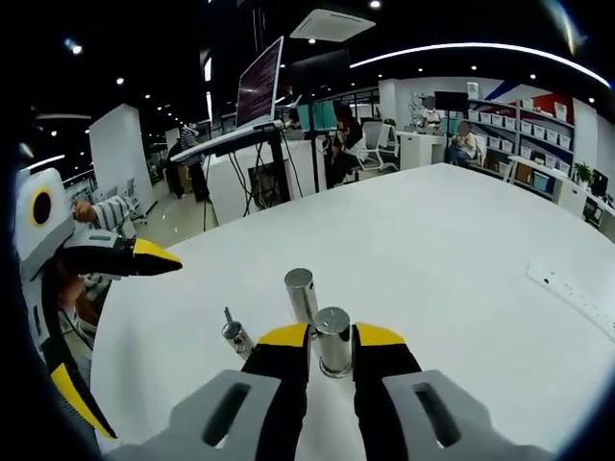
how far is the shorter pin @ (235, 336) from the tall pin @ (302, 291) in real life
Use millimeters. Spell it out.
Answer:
fifty-three millimetres
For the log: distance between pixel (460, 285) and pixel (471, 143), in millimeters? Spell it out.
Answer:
four thousand fifteen millimetres
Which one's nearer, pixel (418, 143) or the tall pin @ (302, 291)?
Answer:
the tall pin @ (302, 291)
